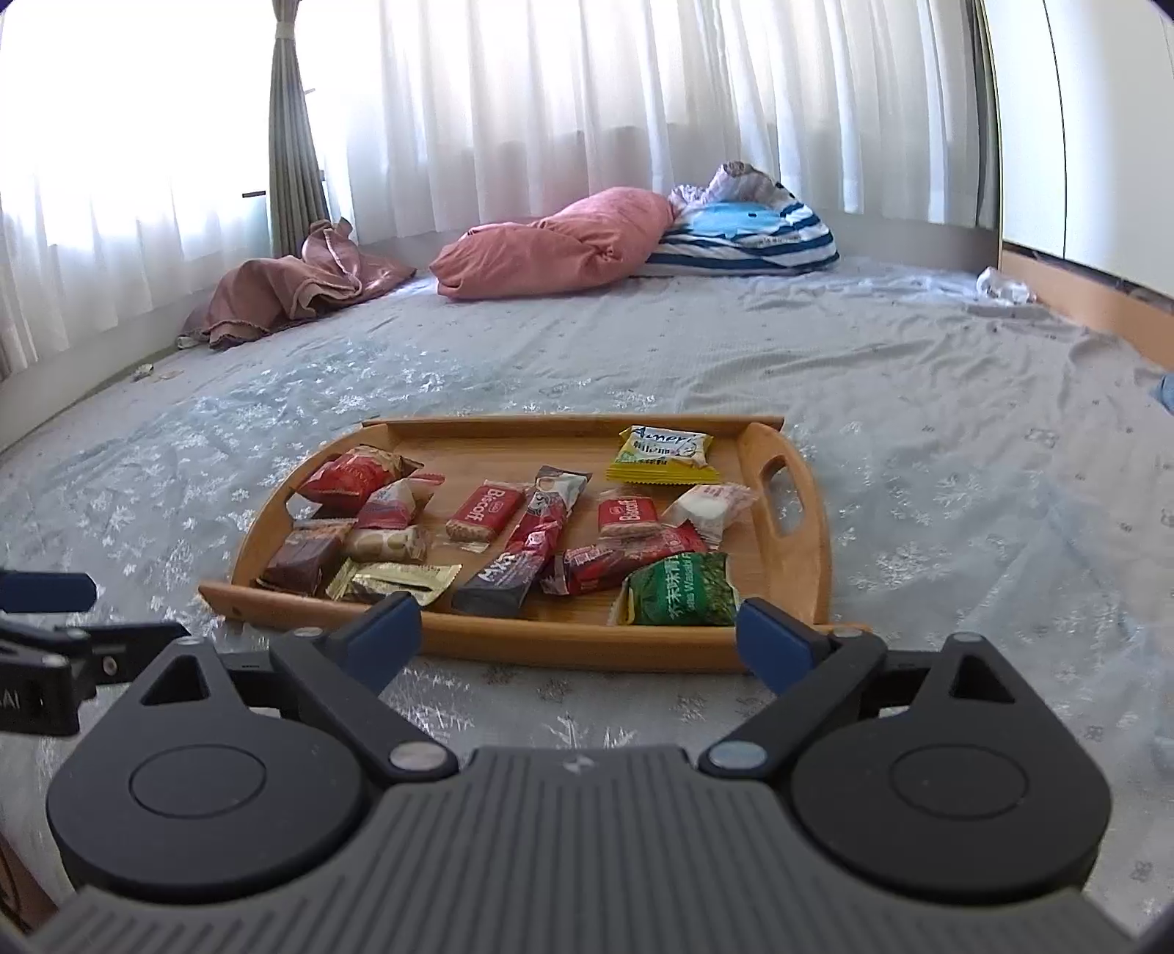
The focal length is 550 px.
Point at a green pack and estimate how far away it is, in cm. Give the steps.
Position in the image: (687, 588)
Opposite edges: (625, 589), (733, 589)
Apparent size = 733 − 625 = 108 px
True size ≈ 5.4 cm
Distance = focal length × true size / apparent size = 550 × 5.4 / 108 = 27.5 cm
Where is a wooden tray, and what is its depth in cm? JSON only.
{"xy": [784, 568], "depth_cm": 28.2}
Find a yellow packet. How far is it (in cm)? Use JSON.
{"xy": [654, 455], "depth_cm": 38.1}
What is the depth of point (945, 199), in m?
1.26
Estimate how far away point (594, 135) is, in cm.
144.9
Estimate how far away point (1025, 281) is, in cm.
104.4
